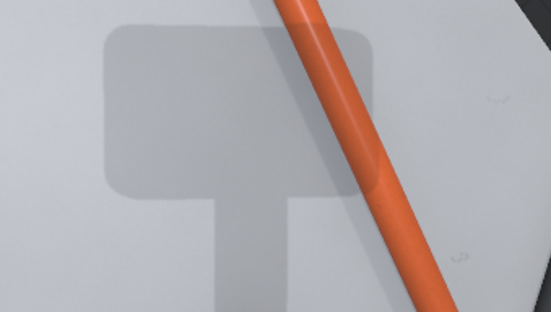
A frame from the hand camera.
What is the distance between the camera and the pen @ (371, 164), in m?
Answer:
0.154 m
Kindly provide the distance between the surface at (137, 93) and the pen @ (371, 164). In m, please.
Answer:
0.049 m
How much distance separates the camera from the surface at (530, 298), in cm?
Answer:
17.8 cm
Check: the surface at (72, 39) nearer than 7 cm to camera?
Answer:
no
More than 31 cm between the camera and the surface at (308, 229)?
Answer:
no
